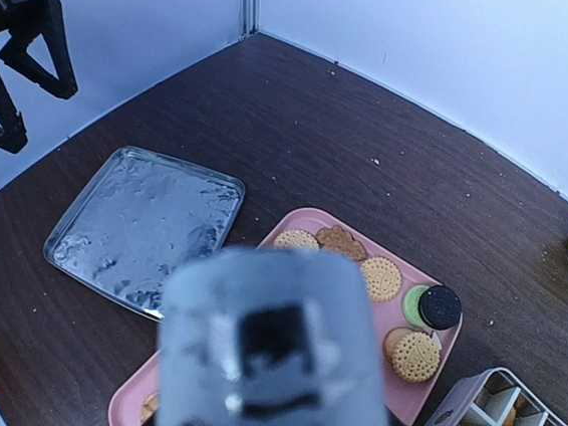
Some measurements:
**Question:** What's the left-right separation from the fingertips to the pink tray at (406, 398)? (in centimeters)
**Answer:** Right: 12.6 cm

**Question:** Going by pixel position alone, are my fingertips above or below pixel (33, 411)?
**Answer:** Above

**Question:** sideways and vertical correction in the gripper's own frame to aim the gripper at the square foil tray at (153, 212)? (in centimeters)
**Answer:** Left: 13.0 cm, down: 9.3 cm

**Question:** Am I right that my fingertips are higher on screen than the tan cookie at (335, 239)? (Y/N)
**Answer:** N

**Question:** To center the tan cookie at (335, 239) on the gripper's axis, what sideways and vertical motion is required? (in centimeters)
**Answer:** Right: 7.0 cm, down: 10.6 cm

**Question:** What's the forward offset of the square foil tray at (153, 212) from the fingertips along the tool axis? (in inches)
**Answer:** 10.4 in

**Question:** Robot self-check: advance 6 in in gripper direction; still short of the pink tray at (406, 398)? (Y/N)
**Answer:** N

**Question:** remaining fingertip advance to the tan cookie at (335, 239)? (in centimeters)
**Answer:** 23.0 cm

